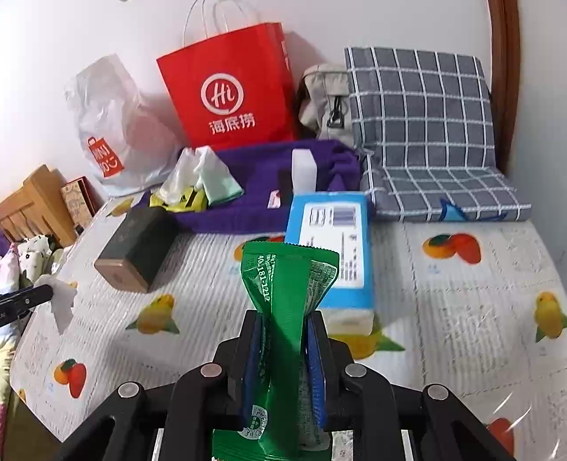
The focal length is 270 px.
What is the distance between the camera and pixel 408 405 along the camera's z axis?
0.062 metres

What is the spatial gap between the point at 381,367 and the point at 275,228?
23.0cm

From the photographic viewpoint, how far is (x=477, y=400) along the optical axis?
0.532 ft

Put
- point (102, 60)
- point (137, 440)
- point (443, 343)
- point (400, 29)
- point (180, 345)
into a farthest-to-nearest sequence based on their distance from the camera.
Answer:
point (400, 29)
point (102, 60)
point (180, 345)
point (443, 343)
point (137, 440)

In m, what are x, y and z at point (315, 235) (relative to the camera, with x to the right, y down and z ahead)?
(0.033, 0.005, 0.278)

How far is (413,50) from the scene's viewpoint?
1.134ft

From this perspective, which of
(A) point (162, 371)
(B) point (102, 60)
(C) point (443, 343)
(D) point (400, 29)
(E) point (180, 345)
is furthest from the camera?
(D) point (400, 29)

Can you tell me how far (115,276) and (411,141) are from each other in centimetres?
50.3

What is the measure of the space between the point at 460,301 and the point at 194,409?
288mm

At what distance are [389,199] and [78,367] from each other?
19.48 inches

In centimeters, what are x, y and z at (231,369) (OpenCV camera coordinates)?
(-1.6, 4.3, 7.6)

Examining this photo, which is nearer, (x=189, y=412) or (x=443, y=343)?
(x=189, y=412)

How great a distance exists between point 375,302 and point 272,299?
0.619ft

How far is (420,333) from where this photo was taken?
0.761 ft

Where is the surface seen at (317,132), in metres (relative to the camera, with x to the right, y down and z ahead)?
(0.068, -0.199, 0.526)

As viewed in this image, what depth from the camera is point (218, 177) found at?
454 millimetres

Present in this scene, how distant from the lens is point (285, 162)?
50.8 cm

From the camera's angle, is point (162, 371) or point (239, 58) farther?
point (239, 58)

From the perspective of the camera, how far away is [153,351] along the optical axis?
10.72 inches

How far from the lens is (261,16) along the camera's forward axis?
0.444 metres

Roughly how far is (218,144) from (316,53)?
28.9 centimetres

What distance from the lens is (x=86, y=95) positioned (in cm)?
38.2

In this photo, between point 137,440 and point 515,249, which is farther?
point 515,249
